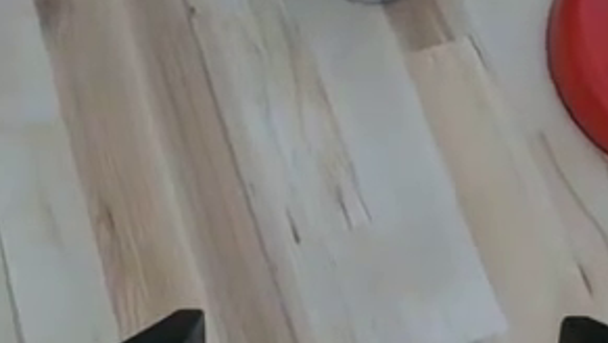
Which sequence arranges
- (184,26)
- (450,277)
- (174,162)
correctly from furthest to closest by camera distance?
(184,26)
(174,162)
(450,277)

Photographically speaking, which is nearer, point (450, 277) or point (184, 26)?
point (450, 277)

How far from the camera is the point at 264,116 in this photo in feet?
1.149

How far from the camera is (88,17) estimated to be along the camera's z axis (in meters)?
0.370

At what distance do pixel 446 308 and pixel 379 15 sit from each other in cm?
15.8

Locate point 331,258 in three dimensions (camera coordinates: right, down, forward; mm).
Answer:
(13, 42, 327)

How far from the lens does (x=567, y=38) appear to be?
339mm

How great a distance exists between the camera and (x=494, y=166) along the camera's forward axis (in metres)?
0.340

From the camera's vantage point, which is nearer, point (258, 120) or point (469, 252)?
point (469, 252)

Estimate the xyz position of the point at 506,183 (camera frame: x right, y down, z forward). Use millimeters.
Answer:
(101, 6, 337)

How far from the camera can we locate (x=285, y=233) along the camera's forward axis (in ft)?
1.087

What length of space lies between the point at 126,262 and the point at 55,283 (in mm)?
35

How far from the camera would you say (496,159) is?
13.41 inches

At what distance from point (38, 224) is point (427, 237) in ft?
0.626

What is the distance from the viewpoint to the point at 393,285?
0.322m

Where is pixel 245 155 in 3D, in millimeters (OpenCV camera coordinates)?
(-29, -7, 344)

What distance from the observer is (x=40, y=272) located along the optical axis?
1.076 ft

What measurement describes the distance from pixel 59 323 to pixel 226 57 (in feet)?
0.515

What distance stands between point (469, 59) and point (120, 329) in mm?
222

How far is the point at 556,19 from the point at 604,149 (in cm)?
7.1

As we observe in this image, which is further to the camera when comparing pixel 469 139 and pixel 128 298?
pixel 469 139

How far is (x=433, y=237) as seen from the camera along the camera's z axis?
329 millimetres

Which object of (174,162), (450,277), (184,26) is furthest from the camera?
(184,26)
